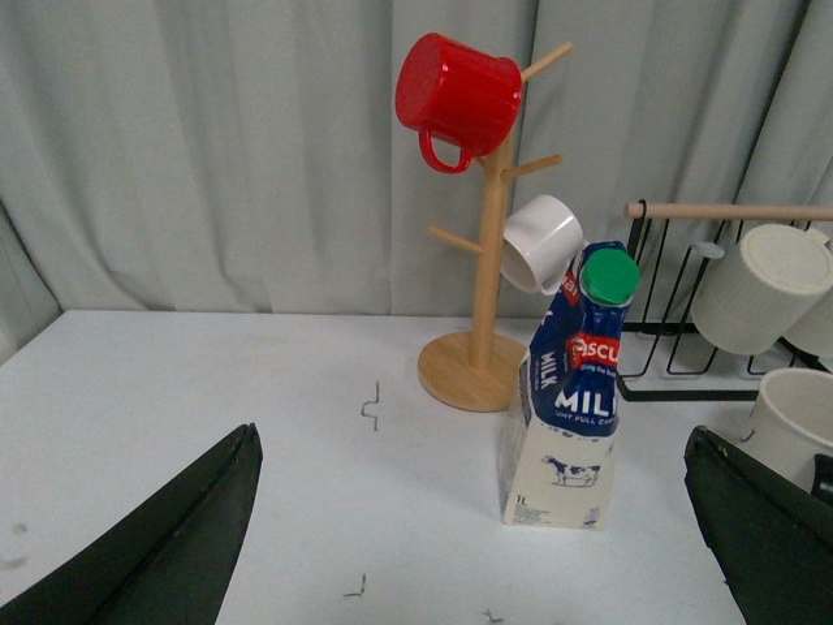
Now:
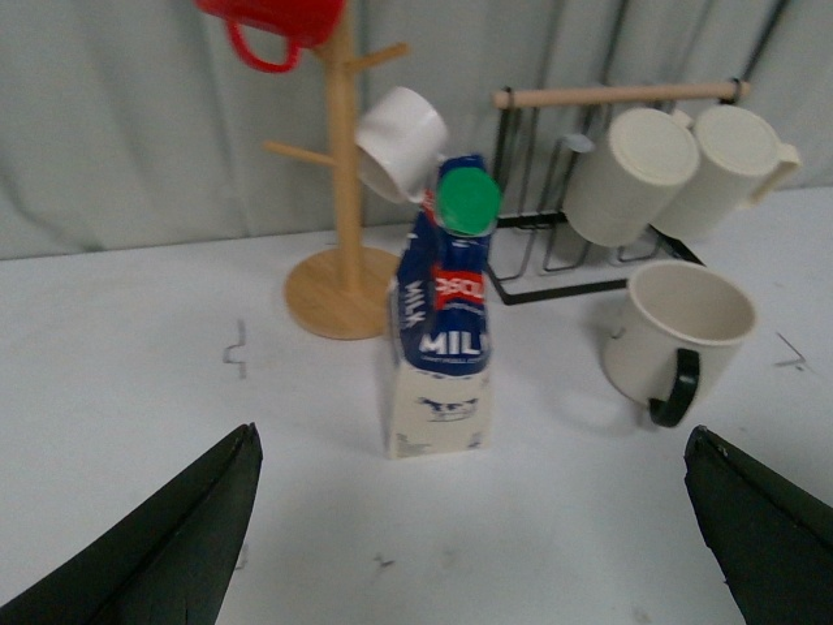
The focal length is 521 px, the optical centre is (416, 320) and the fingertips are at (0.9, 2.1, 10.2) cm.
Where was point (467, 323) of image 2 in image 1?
[601, 385]
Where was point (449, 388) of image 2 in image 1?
[576, 448]
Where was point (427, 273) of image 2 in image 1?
[561, 345]
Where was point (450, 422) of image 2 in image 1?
[571, 488]
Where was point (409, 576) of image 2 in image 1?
out of view
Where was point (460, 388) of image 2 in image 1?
[586, 450]
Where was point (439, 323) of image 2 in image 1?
[574, 382]
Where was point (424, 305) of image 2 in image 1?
[557, 371]
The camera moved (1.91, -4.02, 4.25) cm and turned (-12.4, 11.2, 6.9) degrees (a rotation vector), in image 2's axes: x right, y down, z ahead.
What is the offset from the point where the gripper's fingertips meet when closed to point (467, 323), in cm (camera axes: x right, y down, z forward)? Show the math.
Match in image 1: (601, 385)
Lens distortion: small
With the camera's turn undone = (601, 385) rotated by (12.4, -11.2, -6.9) degrees = (492, 256)
Parallax in y = 256 − 323 = -67 px
Pixels from centre = 256 − 320 = -64 px
Depth = (focal length × move down − pixels from centre × move ahead) / parallax = (521 × (-4.02) − (-64) × 4.25) / (-67) = (-2094.42 − (-272)) / (-67) = -1822.42 / (-67) = 27.2 cm
Right of the camera = (x − centre x) × depth / focal length = (467 − 416) × 27.2 / 521 = 2.7 cm
Down from the camera = (y − centre y) × depth / focal length = (323 − 320) × 27.2 / 521 = 0.2 cm
From the fingertips = (right, down, depth) − fingertips = (2.7, 0.2, 27.2) − (0.9, 2.1, 10.2) = (1.8, -1.9, 17.0) cm
Would closing now pinch that exact spot? no
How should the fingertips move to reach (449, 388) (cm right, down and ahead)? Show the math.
Match in image 1: (576, 448)
Lens distortion: small
With the camera's turn undone = (576, 448) rotated by (12.4, -11.2, -6.9) degrees = (473, 317)
Parallax in y = 317 − 388 = -71 px
Pixels from centre = 317 − 320 = -3 px
Depth = (focal length × move down − pixels from centre × move ahead) / parallax = (521 × (-4.02) − (-3) × 4.25) / (-71) = (-2094.42 − (-12.75)) / (-71) = -2081.67 / (-71) = 29.3 cm
Right of the camera = (x − centre x) × depth / focal length = (449 − 416) × 29.3 / 521 = 1.9 cm
Down from the camera = (y − centre y) × depth / focal length = (388 − 320) × 29.3 / 521 = 3.8 cm
From the fingertips = (right, down, depth) − fingertips = (1.9, 3.8, 29.3) − (0.9, 2.1, 10.2) = (1.0, 1.7, 19.1) cm
Would closing now pinch that exact spot? no
